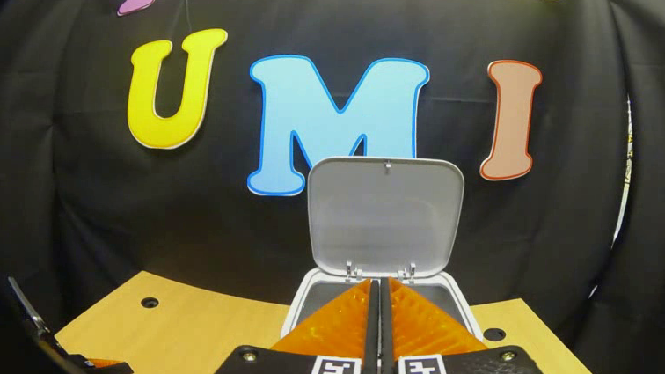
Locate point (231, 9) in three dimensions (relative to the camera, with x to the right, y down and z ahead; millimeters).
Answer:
(-254, -442, 492)

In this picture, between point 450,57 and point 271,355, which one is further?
point 450,57

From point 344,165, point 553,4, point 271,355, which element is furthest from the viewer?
point 553,4

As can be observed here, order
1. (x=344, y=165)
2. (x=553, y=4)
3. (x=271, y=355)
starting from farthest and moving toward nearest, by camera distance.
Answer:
(x=553, y=4) > (x=344, y=165) > (x=271, y=355)

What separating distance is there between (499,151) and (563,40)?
385 mm

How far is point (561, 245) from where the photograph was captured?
531 millimetres

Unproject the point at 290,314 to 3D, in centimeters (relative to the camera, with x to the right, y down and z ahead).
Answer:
(-5.3, 16.5, 29.0)

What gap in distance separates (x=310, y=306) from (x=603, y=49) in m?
0.88

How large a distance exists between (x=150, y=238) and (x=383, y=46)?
79.4cm

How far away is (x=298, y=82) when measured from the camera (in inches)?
19.54

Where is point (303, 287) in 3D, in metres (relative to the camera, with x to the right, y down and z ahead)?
(-0.043, 0.150, 0.350)

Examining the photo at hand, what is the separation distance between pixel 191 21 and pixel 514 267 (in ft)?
3.53

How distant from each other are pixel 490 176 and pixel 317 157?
36.5 cm

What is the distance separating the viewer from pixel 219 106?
1.747ft

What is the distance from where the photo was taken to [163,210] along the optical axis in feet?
2.03

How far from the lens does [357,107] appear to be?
0.50 metres

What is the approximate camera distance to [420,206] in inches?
13.08

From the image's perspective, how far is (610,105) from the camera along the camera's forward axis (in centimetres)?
39.1

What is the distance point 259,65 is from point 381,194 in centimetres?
38.0

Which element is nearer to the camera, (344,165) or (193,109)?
(344,165)

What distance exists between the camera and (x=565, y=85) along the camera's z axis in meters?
0.45

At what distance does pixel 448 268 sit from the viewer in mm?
607

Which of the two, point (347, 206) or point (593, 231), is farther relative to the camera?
point (593, 231)
